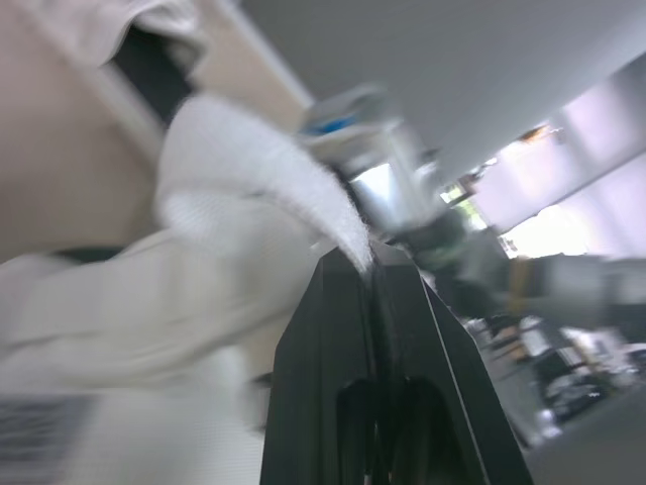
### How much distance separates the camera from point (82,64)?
25.7 cm

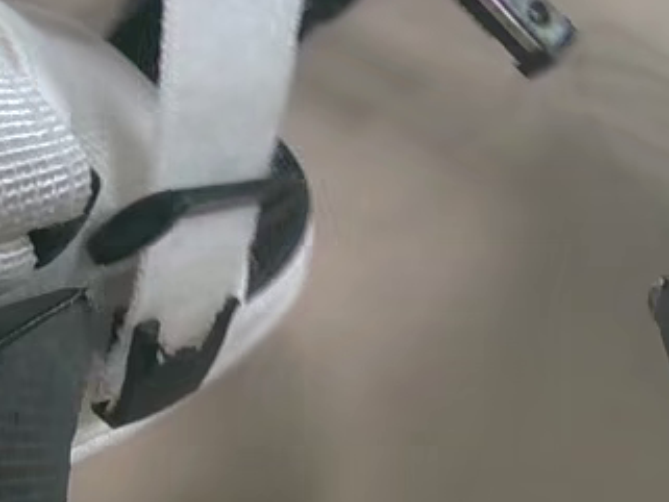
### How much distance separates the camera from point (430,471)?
17.6 cm

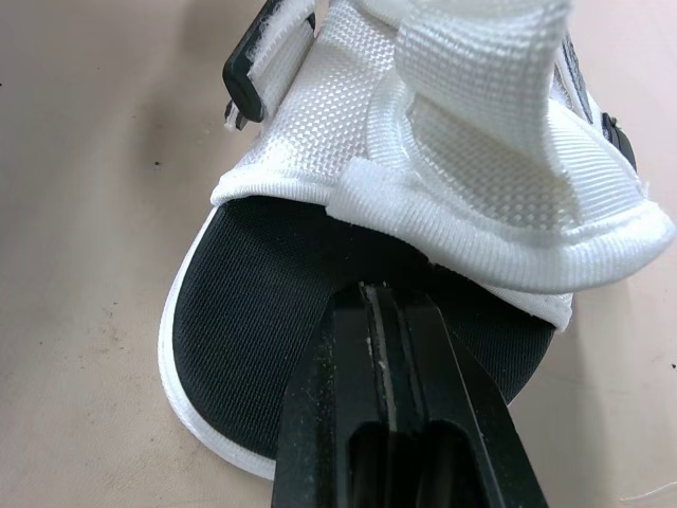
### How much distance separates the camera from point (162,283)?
11.3 cm

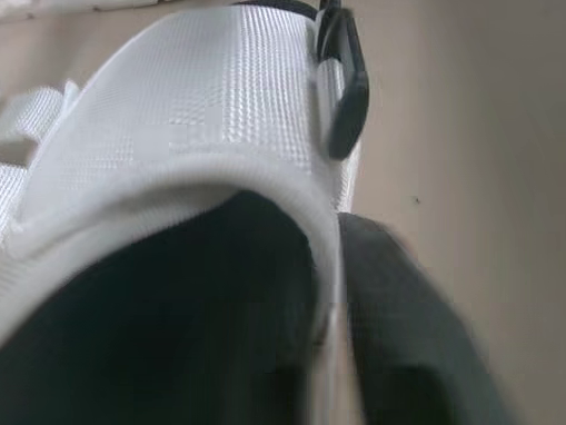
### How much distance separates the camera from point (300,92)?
8.9 cm

